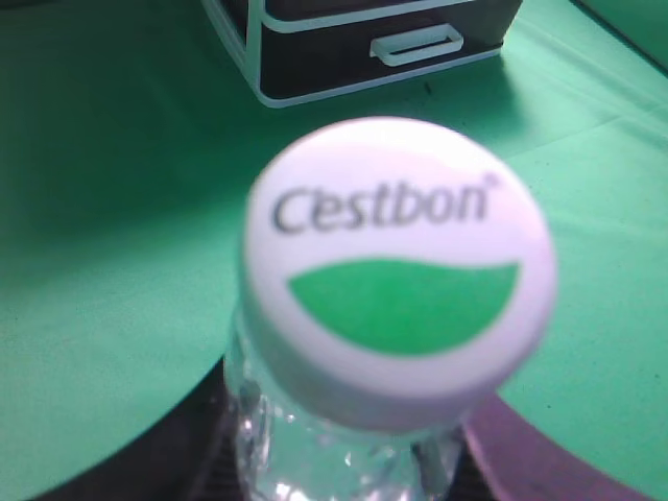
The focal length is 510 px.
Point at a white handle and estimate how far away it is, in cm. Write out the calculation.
Pixel: (439, 41)
Endpoints: (413, 30), (419, 60)
Size in pixels = √((419 − 413)² + (60 − 30)²) = 31 px
Real size ≈ 3.2 cm
Depth = focal length × real size ÷ size in pixels = 510 × 3.2 ÷ 31 = 52.6 cm
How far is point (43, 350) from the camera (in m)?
0.374
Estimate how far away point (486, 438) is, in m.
0.075
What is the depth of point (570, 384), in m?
0.427
